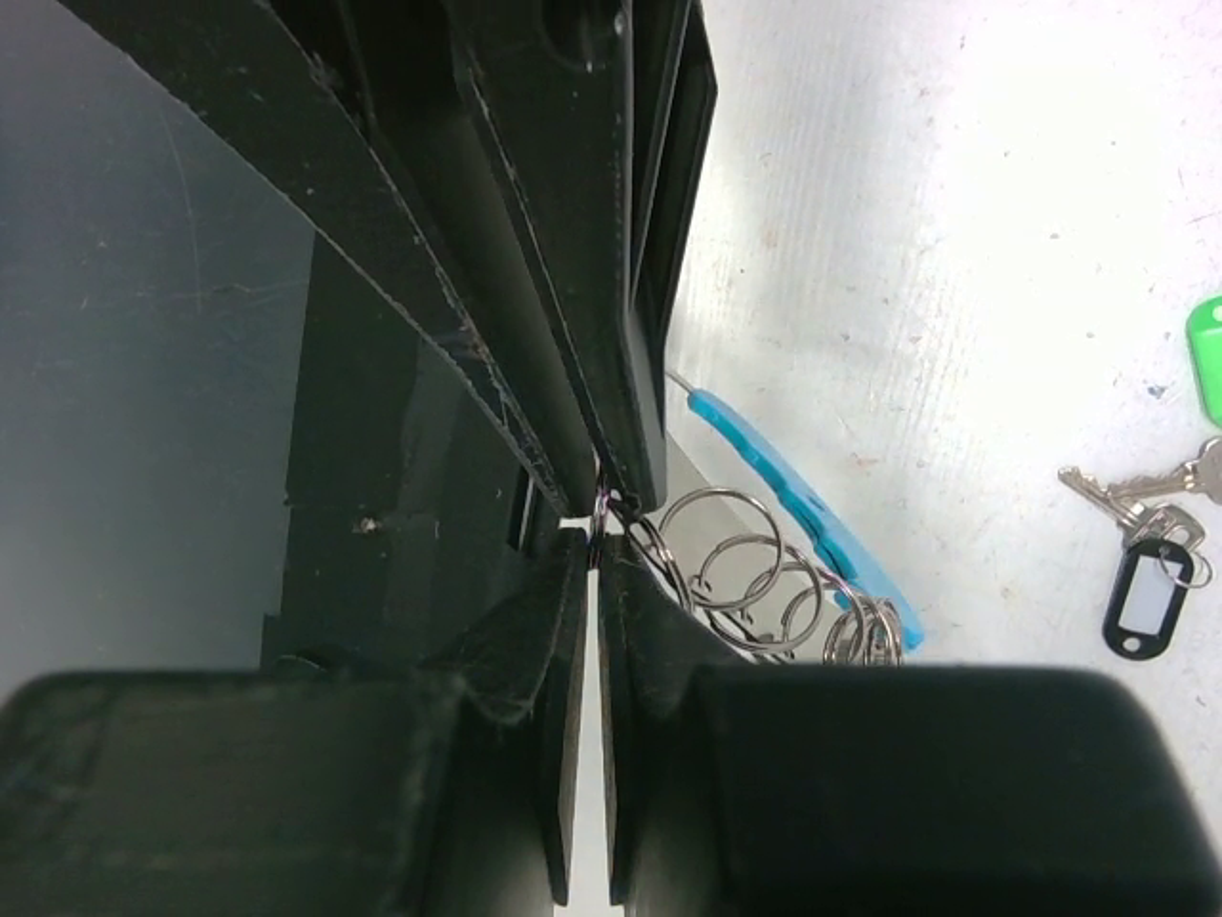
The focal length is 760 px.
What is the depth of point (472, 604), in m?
0.380
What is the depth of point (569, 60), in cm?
7.7
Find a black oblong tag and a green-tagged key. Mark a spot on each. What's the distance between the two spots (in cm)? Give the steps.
Black oblong tag: pixel (1148, 597), depth ~ 28.3 cm
Green-tagged key: pixel (1207, 316), depth ~ 26.9 cm
Offset in the image plane ~ 10.5 cm
Depth offset = 28.3 - 26.9 = 1.4 cm
Distance = sqrt(offset in the image plane**2 + depth offset**2) = sqrt(10.5**2 + 1.4**2) = 10.6 cm
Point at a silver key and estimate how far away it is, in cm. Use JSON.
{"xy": [1198, 476], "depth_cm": 27.5}
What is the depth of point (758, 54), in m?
0.308
